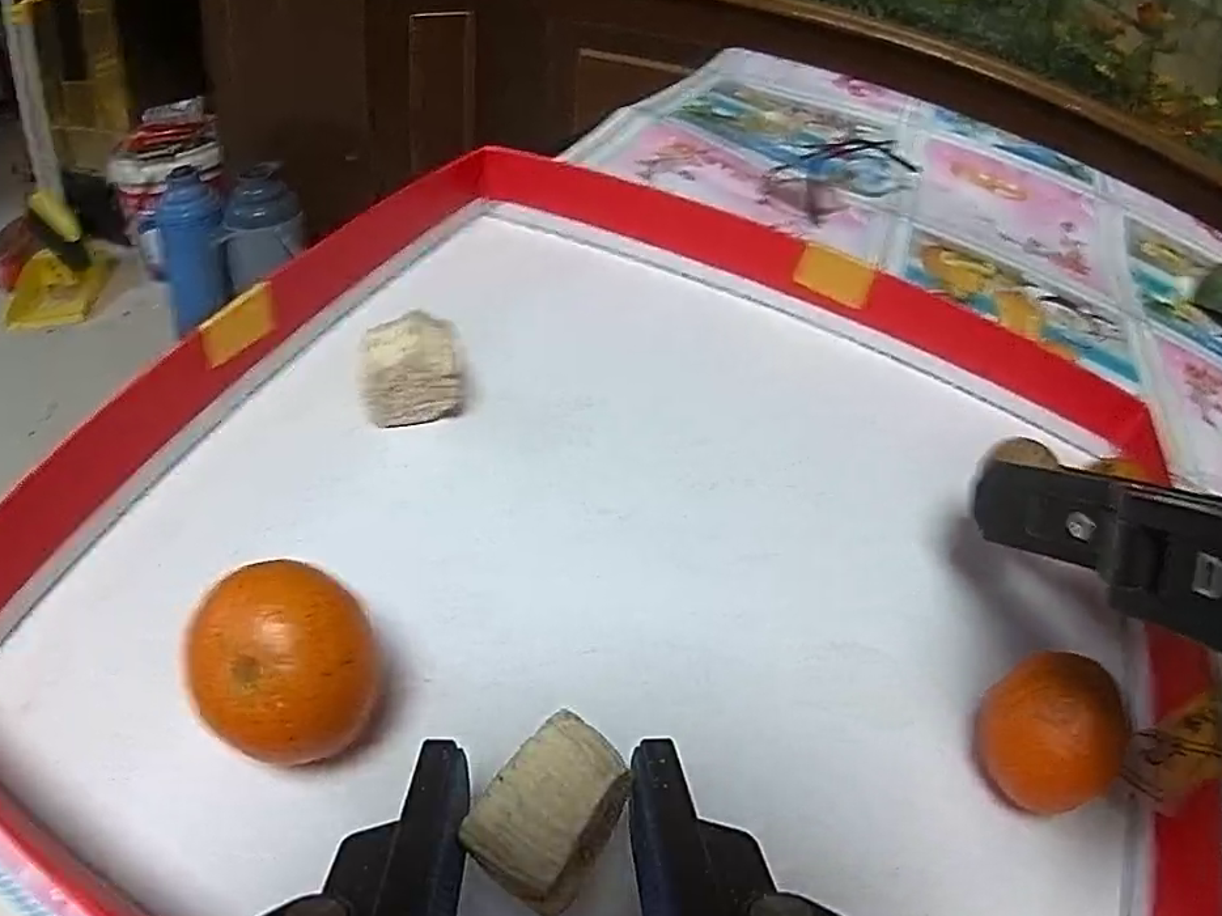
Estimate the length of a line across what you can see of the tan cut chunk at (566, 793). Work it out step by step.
Real size ≈ 2.6 cm
Edges: (498, 884), (607, 740)
Apparent size = √((607 - 498)² + (884 - 740)²) = 181 px
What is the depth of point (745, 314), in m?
0.254
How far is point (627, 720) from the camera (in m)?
0.153
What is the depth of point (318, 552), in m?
0.172
